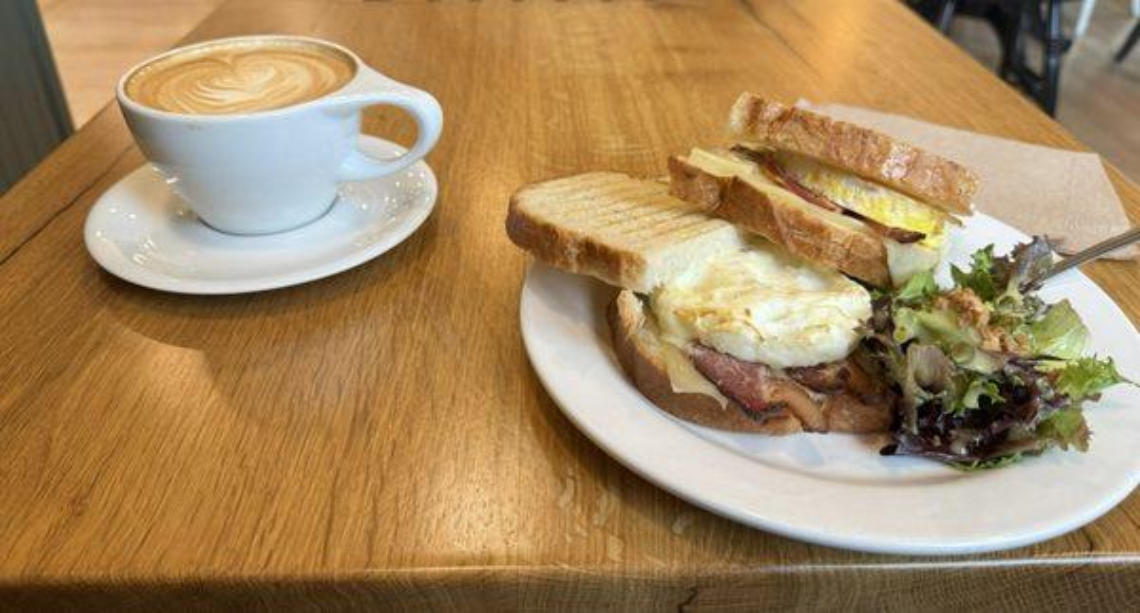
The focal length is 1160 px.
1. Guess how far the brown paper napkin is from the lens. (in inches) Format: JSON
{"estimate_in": 24.8}
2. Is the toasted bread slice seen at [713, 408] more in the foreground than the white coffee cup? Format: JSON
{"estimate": true}
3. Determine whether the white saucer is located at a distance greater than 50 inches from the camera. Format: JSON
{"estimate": false}
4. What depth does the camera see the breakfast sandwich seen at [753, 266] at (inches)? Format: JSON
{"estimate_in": 18.2}
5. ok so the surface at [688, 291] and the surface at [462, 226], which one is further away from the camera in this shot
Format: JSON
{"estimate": "surface at [462, 226]"}
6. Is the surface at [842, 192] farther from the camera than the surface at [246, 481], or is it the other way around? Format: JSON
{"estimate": "surface at [842, 192]"}
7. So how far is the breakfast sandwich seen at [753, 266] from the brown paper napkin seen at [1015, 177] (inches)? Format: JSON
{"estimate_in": 9.6}
